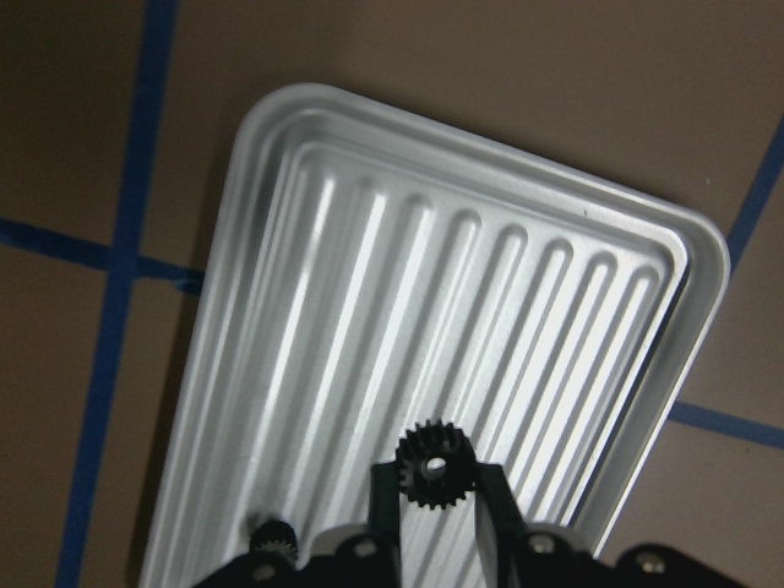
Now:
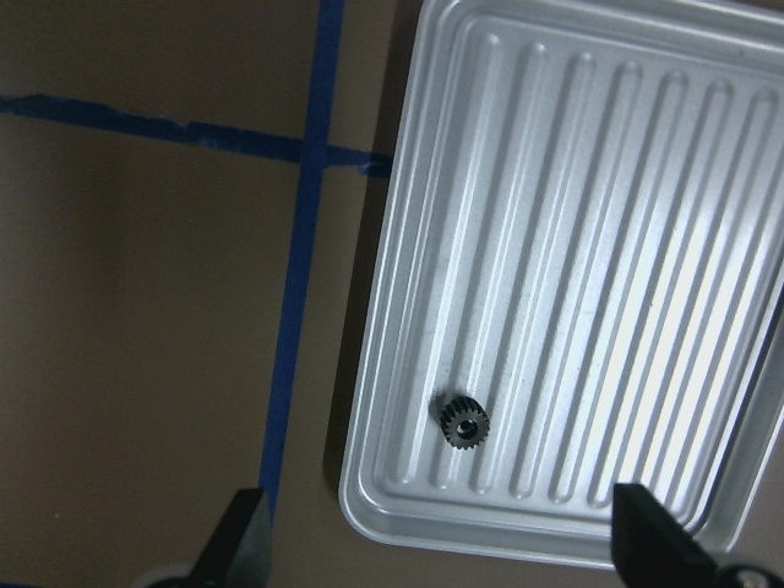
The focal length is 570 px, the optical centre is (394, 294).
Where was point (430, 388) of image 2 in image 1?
[242, 511]
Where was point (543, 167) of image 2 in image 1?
[373, 303]
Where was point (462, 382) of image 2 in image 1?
[277, 507]
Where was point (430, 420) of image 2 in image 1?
[241, 541]
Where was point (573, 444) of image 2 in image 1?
hidden
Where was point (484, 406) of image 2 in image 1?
[299, 530]
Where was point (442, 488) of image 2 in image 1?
out of view
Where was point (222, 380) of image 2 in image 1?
[14, 484]
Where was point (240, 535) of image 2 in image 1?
on the gripper
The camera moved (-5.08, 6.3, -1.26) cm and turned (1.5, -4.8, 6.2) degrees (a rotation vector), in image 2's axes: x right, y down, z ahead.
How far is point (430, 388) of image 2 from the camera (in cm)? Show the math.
Same point in image 1: (242, 511)
Lens distortion: small
With the camera's turn undone = (242, 511) rotated by (-1.5, 4.8, -6.2) degrees = (315, 537)
Shift in y = 537 - 388 = 149 px
Pixels from centre = 537 - 294 = 243 px
Depth = (focal length * move down - pixels from centre * move ahead) / shift = (570 * 6.3 - 243 * (-1.26)) / 149 = (3591 - (-306.18)) / 149 = 3897.18 / 149 = 26.2 cm
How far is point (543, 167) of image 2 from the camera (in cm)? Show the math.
Same point in image 1: (373, 303)
Lens distortion: small
With the camera's turn undone = (373, 303) rotated by (-1.5, 4.8, -6.2) degrees = (423, 318)
Shift in y = 318 - 167 = 151 px
Pixels from centre = 318 - 294 = 24 px
Depth = (focal length * move down - pixels from centre * move ahead) / shift = (570 * 6.3 - 24 * (-1.26)) / 151 = (3591 - (-30.24)) / 151 = 3621.24 / 151 = 24.0 cm
